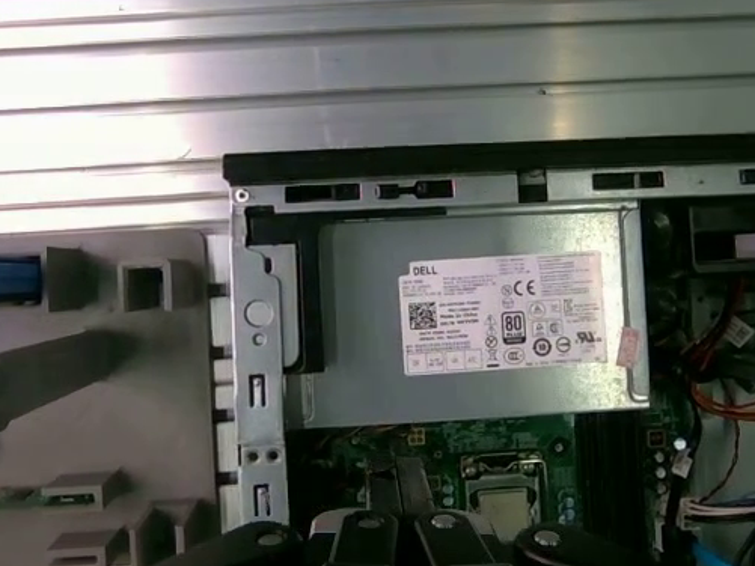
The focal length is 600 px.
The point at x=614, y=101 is 0 mm above the table.
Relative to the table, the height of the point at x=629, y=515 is 18 mm.
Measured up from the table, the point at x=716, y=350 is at 48 mm.
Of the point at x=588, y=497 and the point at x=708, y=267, the point at x=708, y=267 is higher.
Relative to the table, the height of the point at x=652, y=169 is 166 mm.
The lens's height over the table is 378 mm.
